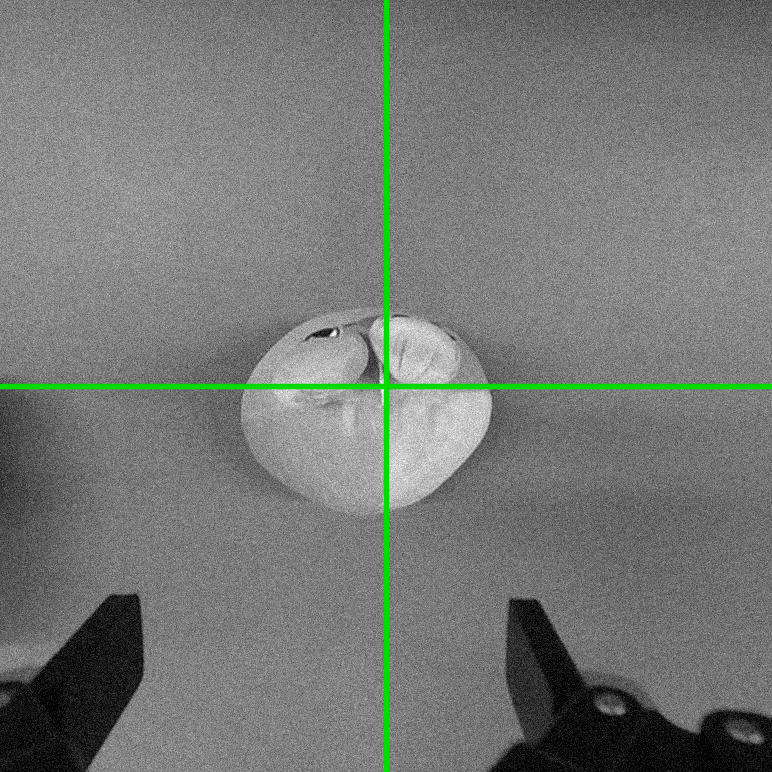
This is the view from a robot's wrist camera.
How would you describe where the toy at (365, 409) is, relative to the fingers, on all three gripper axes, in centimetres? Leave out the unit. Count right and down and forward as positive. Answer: (0.9, -2.1, 22.7)
